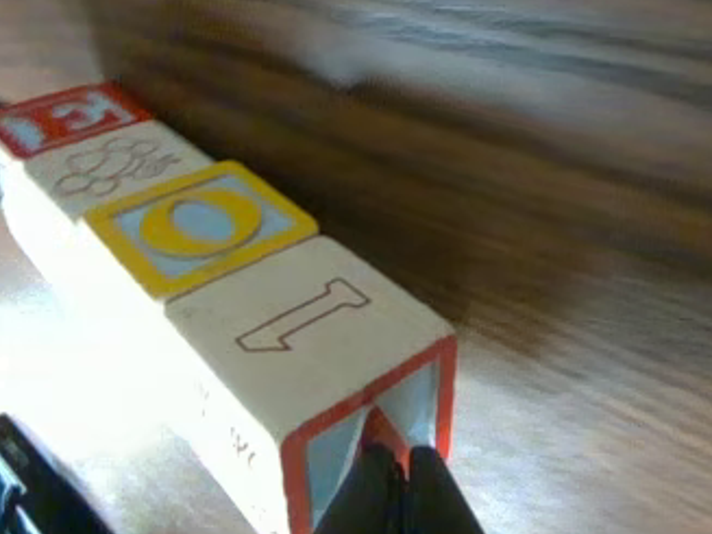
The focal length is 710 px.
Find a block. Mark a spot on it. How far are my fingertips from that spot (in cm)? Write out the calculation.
Where the fingertips would meet: pixel (392, 479), depth ≈ 9.5 cm
Block: pixel (321, 373), depth ≈ 8.9 cm
Forward = object depth − fingertip depth = 8.9 − 9.5 = -0.6 cm
Right of the fingertips ≈ -0.9 cm
Down from the fingertips ≈ -1.5 cm
Straight-line distance = √(forward² + right² + down²) = √((-0.6)² + (-0.9)² + (-1.5)²) = 1.8 cm
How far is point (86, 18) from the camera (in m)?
0.17
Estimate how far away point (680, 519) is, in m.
0.10
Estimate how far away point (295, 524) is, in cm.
9.0
